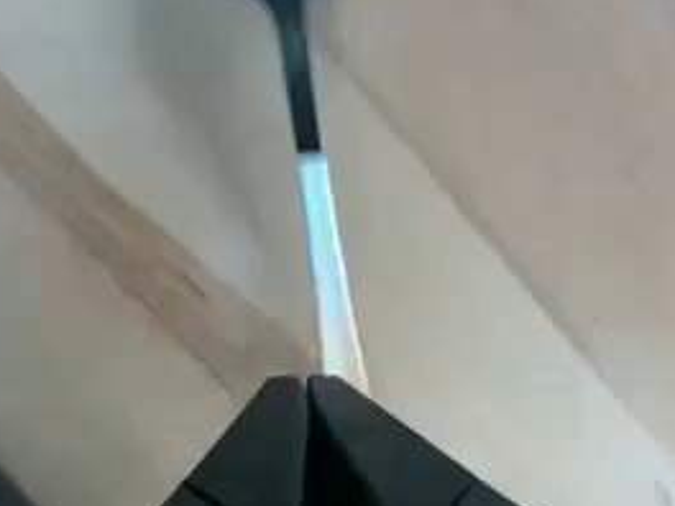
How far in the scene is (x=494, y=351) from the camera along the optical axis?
154 millimetres

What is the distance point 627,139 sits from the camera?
0.146 m

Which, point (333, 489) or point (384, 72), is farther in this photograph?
point (384, 72)

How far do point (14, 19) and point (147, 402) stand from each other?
7.4 cm

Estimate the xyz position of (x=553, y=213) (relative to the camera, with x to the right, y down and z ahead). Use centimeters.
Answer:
(3.7, -0.7, 14.9)

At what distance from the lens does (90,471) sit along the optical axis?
0.160 meters

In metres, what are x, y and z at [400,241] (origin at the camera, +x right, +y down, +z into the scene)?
(0.011, -0.002, 0.150)

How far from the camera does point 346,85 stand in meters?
0.144

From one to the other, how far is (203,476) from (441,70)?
9.0cm

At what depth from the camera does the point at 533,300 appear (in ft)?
0.498

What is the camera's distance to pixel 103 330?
154 mm

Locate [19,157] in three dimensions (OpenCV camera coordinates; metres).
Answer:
(-0.058, -0.018, 0.147)

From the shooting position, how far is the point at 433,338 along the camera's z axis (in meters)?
0.153

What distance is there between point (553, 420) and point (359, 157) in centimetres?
6.0

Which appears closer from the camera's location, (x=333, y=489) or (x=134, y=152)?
(x=333, y=489)

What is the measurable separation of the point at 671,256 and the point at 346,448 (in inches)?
3.52

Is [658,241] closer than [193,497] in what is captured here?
No

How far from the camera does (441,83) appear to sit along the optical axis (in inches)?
5.66

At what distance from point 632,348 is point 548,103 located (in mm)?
46

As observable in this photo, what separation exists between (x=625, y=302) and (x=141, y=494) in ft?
0.320

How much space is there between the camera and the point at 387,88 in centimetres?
14.4
